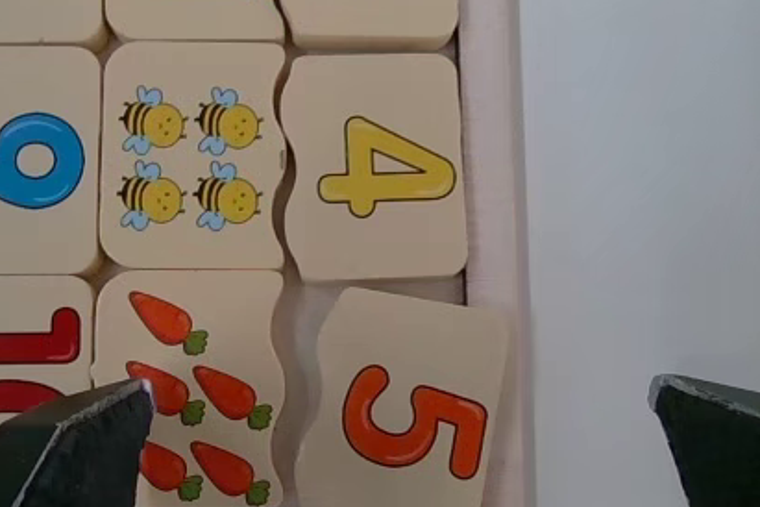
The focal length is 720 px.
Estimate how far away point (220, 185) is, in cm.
10.9
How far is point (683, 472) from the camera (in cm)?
9.5
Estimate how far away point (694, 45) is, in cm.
11.4
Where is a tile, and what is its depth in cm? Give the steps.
Pixel: (4, 204)
Opposite edges: (5, 47), (5, 272)
Size in pixels = 272 − 47 = 225 px
Real size ≈ 3.5 cm
Distance from the camera = focal length × real size / size in pixels = 720 × 3.5 / 225 = 11.2 cm
